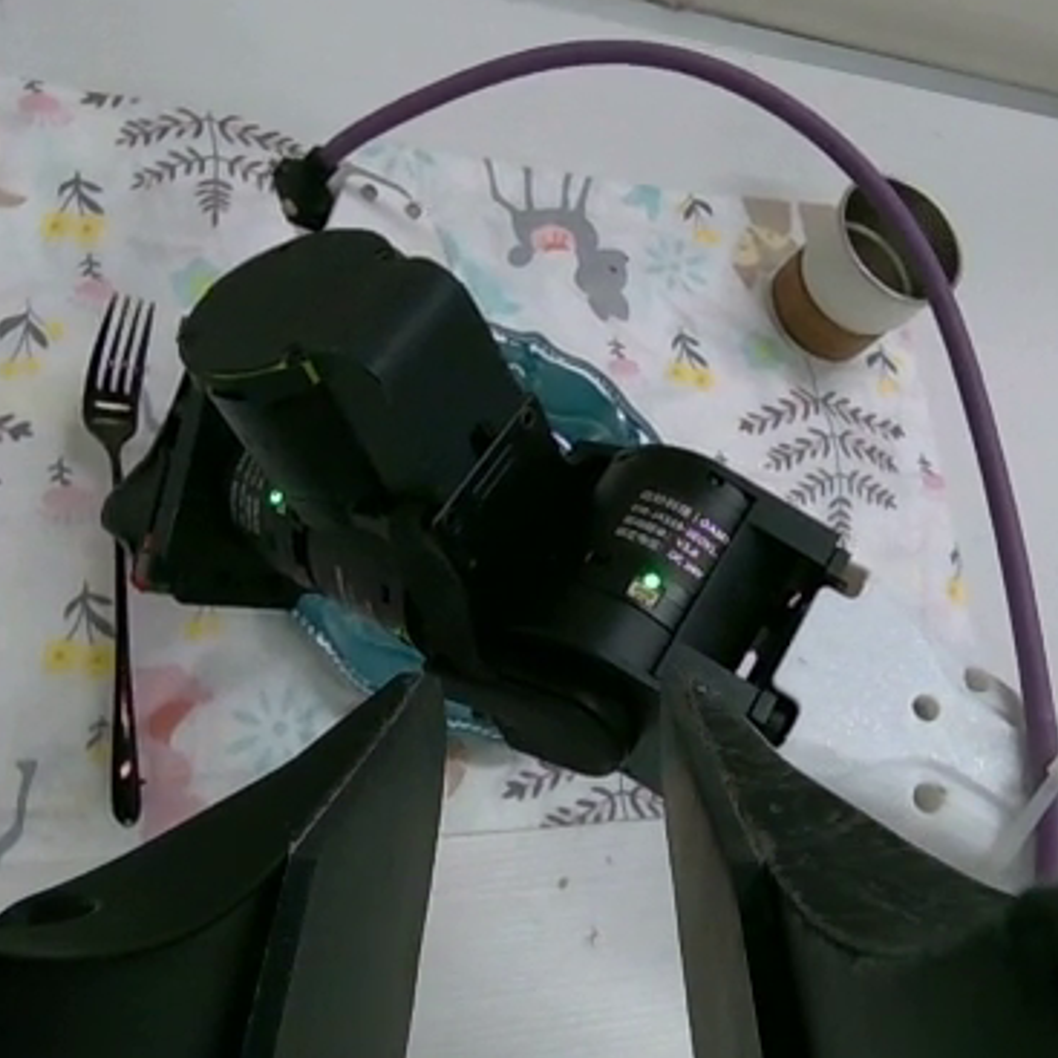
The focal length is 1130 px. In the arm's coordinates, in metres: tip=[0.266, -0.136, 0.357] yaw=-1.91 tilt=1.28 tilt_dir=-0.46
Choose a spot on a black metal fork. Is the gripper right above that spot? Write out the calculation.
Black metal fork: pixel (116, 364)
Where the gripper would land: (248, 899)
Offset right in the picture: about -0.078 m
Offset up in the picture: about 0.219 m
Picture right, in the arm's axes = (cos(yaw), sin(yaw)) = (cos(-1.91), sin(-1.91)) = (-0.333, -0.943)
Picture up, in the arm's axes = (-sin(yaw), cos(yaw)) = (0.943, -0.333)
Move = offset right * picture right + offset up * picture up = -0.078 * (-0.333, -0.943) + 0.219 * (0.943, -0.333) = (0.232, 0.001) m
Target = tip + move = (0.266, -0.136) + (0.232, 0.001) = (0.498, -0.135) m
Distance to move = sqrt(0.232^2 + 0.001^2) = 0.232 m
Lined up (within 0.02 m)? 0.232 >= 0.02, so no
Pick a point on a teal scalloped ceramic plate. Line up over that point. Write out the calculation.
Teal scalloped ceramic plate: pixel (586, 407)
Where the gripper would land: (248, 899)
Offset right in the picture: about 0.136 m
Offset up in the picture: about 0.236 m
Picture right, in the arm's axes = (cos(yaw), sin(yaw)) = (cos(-1.91), sin(-1.91)) = (-0.333, -0.943)
Picture up, in the arm's axes = (-sin(yaw), cos(yaw)) = (0.943, -0.333)
Move = offset right * picture right + offset up * picture up = 0.136 * (-0.333, -0.943) + 0.236 * (0.943, -0.333) = (0.177, -0.207) m
Target = tip + move = (0.266, -0.136) + (0.177, -0.207) = (0.443, -0.343) m
Distance to move = sqrt(0.177^2 + (-0.207)^2) = 0.272 m
Lined up before the move (within 0.02 m)? 0.272 >= 0.02, so no
